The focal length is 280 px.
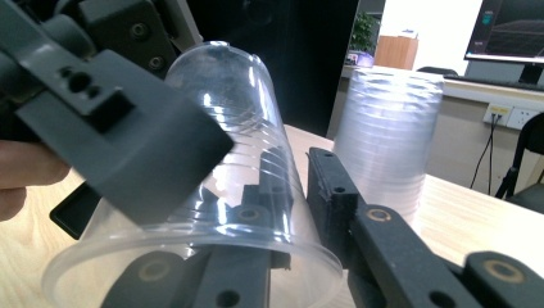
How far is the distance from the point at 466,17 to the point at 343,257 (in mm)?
2338

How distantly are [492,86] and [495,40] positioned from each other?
538mm

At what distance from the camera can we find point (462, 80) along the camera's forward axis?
1463mm

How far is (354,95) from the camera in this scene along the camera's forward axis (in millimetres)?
162

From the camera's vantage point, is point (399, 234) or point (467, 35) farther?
point (467, 35)

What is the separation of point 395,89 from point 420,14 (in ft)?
7.69

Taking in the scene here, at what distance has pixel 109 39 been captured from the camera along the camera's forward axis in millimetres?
131

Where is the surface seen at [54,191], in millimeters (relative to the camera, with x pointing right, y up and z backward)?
(-269, -47, -343)

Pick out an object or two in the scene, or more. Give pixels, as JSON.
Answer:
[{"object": "cup", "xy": [238, 128]}]

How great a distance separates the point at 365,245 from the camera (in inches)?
2.61

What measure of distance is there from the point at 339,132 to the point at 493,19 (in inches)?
82.66

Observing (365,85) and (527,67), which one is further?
(527,67)

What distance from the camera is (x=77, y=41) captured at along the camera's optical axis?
119mm

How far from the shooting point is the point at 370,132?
15.5 centimetres

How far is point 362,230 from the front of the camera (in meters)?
0.07

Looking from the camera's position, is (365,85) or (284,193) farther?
(365,85)

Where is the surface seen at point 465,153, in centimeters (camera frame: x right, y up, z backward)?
(98.7, 0.1, -141.3)

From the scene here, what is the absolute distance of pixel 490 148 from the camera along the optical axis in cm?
134.7
